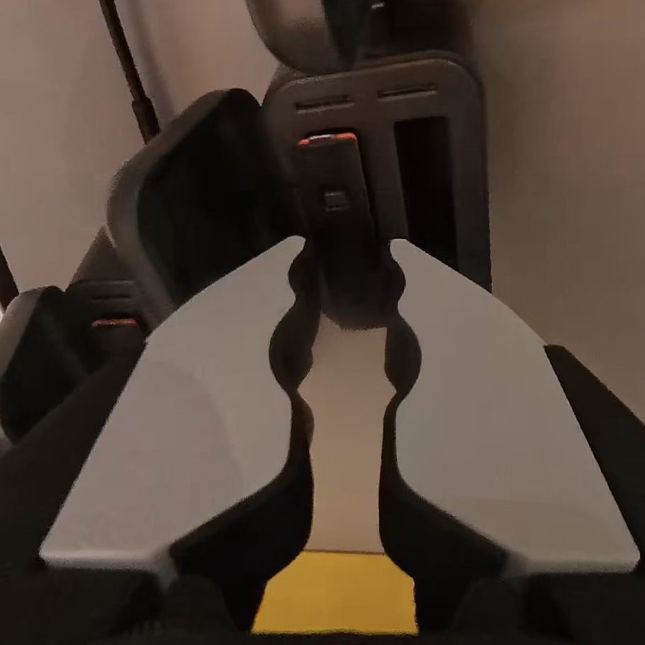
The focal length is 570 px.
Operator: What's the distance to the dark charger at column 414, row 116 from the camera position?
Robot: Somewhere near 119 mm.
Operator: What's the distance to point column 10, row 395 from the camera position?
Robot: Somewhere near 138 mm.
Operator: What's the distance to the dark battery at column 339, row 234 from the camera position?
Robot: Somewhere near 137 mm.
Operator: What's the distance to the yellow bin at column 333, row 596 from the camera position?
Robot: Somewhere near 357 mm.
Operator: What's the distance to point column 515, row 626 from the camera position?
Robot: Somewhere near 58 mm.
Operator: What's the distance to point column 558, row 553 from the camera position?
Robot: Somewhere near 64 mm.
